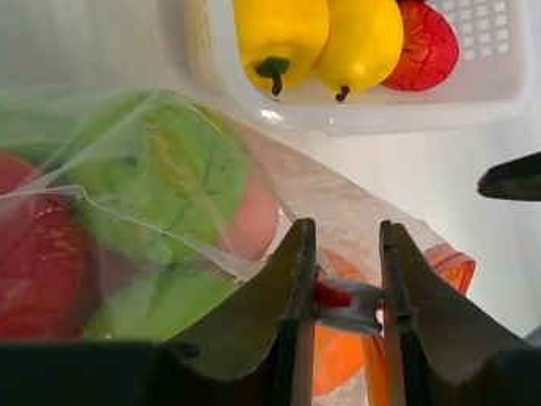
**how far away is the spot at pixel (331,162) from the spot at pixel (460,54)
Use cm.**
13.2cm

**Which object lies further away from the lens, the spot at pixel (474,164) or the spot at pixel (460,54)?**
the spot at pixel (474,164)

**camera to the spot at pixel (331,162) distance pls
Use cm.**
44.4cm

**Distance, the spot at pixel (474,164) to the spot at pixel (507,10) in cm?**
16.0cm

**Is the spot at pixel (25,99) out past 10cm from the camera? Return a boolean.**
true

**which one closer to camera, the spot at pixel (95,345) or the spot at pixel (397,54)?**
the spot at pixel (95,345)

